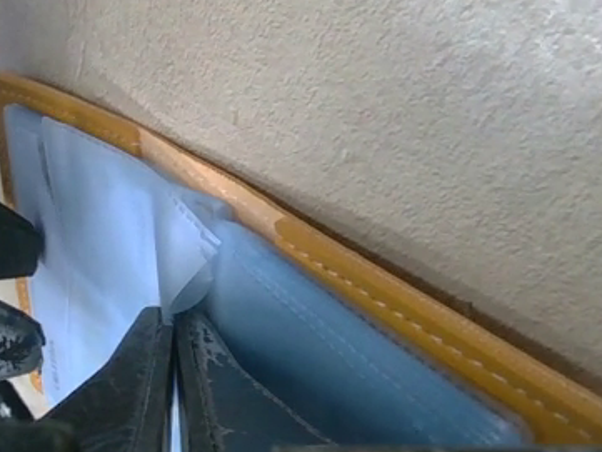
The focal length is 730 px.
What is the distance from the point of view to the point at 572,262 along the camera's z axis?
0.295 feet

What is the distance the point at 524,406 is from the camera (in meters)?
0.096

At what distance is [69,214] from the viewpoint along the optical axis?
0.548 ft

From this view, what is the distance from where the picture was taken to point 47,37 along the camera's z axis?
0.156 m

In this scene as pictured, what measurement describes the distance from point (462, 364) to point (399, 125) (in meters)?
0.033

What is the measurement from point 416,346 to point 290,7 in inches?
2.01

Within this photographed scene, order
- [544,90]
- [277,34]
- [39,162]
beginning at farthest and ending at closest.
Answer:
[39,162] → [277,34] → [544,90]

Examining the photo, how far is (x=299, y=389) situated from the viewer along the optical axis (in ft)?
0.398

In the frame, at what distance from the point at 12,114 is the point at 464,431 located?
4.94 inches

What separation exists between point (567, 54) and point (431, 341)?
42 mm

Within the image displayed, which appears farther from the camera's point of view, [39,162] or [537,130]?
[39,162]

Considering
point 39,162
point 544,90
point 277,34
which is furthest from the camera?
point 39,162

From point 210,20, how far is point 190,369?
56 millimetres

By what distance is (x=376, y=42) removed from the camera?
97mm

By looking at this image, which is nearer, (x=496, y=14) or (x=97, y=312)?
(x=496, y=14)

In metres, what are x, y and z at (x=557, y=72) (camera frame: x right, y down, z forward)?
(0.027, -0.017, 0.083)

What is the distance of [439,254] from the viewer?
103 mm

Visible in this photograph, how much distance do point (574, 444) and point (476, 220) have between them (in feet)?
0.097

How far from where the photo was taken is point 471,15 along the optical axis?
87 millimetres

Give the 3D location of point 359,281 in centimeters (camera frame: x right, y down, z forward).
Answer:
(0.8, 0.8, 10.9)

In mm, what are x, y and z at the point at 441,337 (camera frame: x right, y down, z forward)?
(18, 15, 102)

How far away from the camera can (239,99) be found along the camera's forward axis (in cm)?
11.9
